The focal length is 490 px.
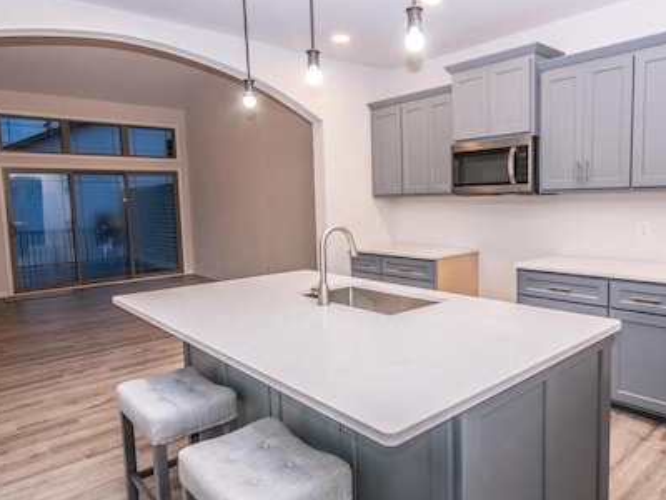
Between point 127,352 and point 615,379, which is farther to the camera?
point 127,352

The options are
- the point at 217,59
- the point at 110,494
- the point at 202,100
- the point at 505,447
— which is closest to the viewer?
the point at 505,447

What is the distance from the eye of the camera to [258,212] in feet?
24.0

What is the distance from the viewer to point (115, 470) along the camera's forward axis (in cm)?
273

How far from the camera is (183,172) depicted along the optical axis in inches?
369

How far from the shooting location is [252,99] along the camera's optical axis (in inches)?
117

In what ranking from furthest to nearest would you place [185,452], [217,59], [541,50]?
1. [217,59]
2. [541,50]
3. [185,452]

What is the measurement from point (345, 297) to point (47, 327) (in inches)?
185

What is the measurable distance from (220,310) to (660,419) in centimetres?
258

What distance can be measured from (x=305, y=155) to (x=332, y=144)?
1.71 metres

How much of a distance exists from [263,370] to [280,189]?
18.1 feet

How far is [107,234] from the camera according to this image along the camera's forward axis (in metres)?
9.00

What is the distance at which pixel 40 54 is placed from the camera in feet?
19.3

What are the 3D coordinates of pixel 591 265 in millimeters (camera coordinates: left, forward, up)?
(-1720, 3041, -105)

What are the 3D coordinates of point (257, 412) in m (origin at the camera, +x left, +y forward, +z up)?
(0.31, 2.13, -0.69)

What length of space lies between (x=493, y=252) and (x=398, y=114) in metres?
1.54

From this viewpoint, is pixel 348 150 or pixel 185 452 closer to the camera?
pixel 185 452

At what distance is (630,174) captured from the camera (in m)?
2.86

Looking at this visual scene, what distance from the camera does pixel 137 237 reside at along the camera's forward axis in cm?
924

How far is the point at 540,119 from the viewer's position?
130 inches

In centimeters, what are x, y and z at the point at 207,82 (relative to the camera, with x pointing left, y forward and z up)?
(179, 732, 244)

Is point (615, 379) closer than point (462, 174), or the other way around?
point (615, 379)

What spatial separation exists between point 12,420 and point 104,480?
1.21m
